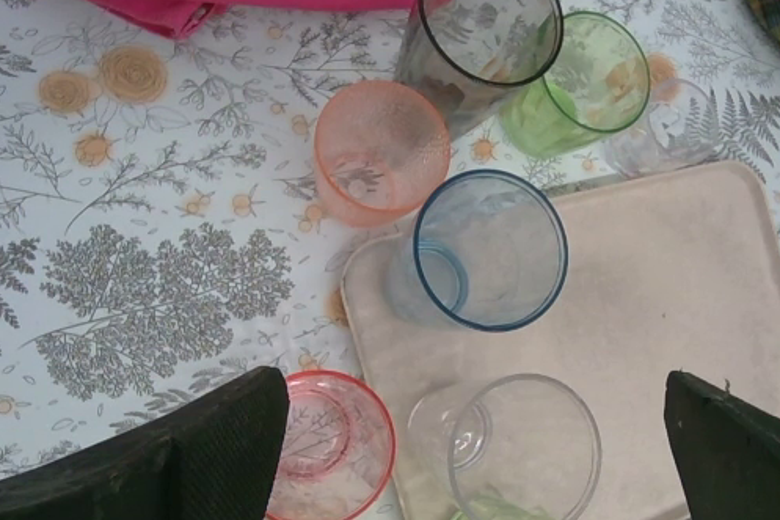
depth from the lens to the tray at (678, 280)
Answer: That's 51.3cm.
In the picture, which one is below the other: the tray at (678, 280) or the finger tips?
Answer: The finger tips appear below the tray at (678, 280) in the picture.
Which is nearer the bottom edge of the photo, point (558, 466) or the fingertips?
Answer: Point (558, 466) is closer to the bottom edge than the fingertips.
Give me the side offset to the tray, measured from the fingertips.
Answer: 17.2cm right or so.
